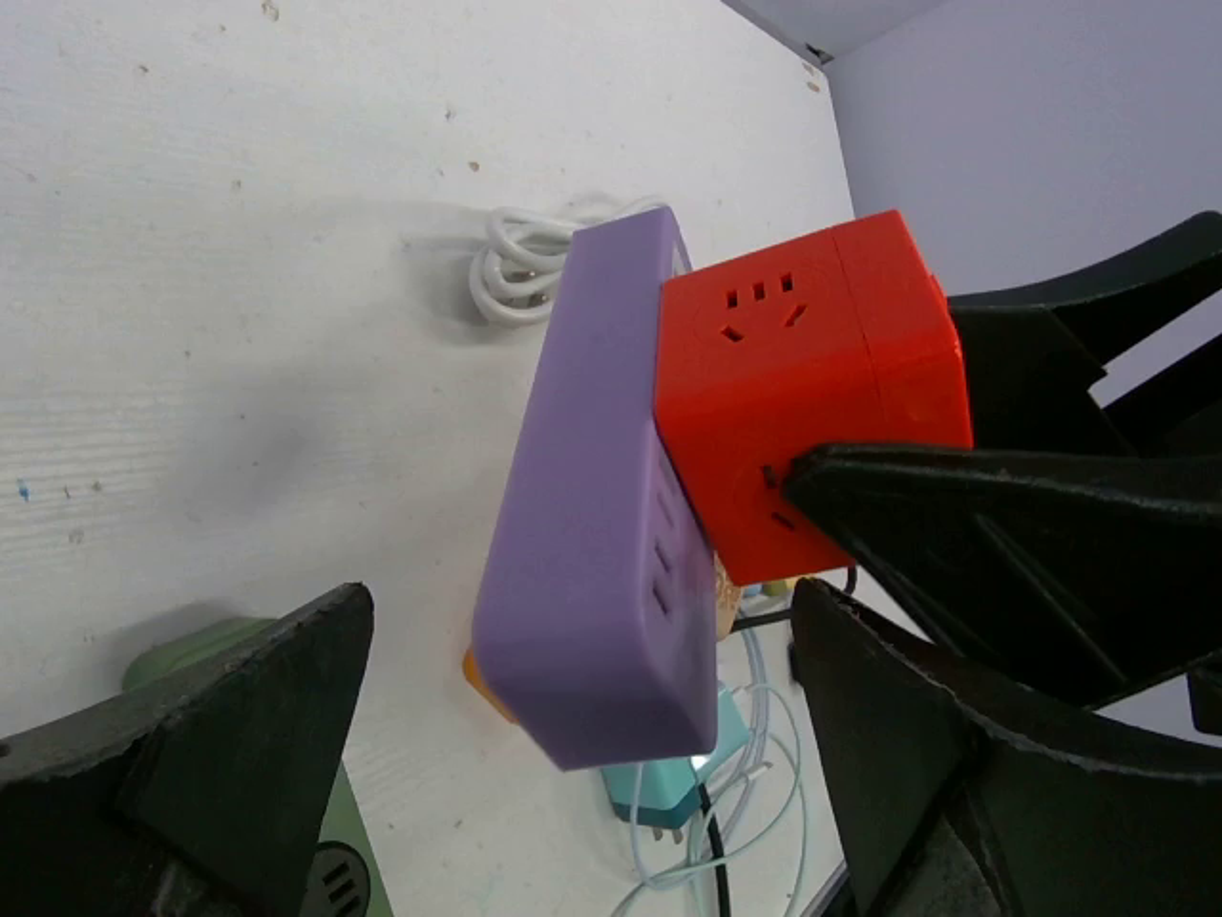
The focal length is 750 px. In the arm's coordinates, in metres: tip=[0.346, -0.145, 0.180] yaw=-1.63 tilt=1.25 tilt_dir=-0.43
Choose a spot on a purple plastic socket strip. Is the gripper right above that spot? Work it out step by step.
Purple plastic socket strip: pixel (596, 629)
Going straight down, the gripper lands at: (582, 587)
Error right in the picture ≈ -0.017 m
Error up in the picture ≈ -0.009 m
Picture right, in the arm's axes = (cos(yaw), sin(yaw)) = (cos(-1.63), sin(-1.63)) = (-0.059, -0.998)
Picture up, in the arm's axes = (-sin(yaw), cos(yaw)) = (0.998, -0.059)
Move = error right × picture right + error up × picture up = -0.017 × (-0.059, -0.998) + (-0.009) × (0.998, -0.059) = (-0.008, 0.017) m
Target = tip + move = (0.346, -0.145) + (-0.008, 0.017) = (0.338, -0.128) m
Length of the move = √((-0.008)² + 0.017²) = 0.019 m
Lined up (within 0.02 m)? 0.019 < 0.02, so yes
